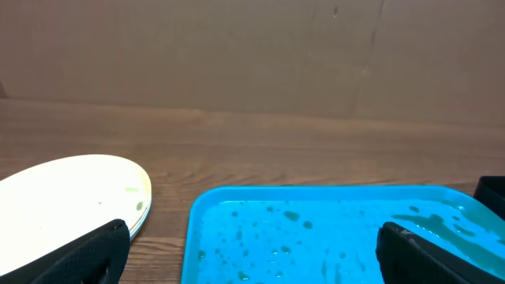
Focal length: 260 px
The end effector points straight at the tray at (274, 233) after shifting 2.5 cm to the right and 15.8 cm down.
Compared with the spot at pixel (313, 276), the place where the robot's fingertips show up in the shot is higher.
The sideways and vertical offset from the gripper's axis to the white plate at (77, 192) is 22.3 cm to the left and 12.6 cm down.
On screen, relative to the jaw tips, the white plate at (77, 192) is higher.
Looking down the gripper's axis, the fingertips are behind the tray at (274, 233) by 15.4 cm.
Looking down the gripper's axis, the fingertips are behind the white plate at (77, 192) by 19.0 cm.
